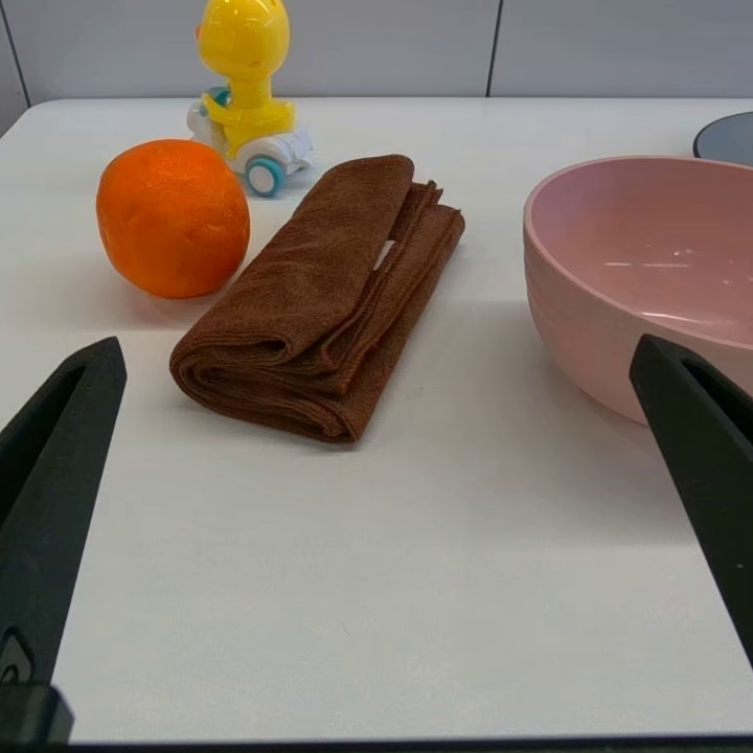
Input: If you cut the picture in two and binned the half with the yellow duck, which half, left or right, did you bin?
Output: left
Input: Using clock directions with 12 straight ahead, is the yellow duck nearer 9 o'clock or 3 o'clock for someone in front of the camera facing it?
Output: 3 o'clock
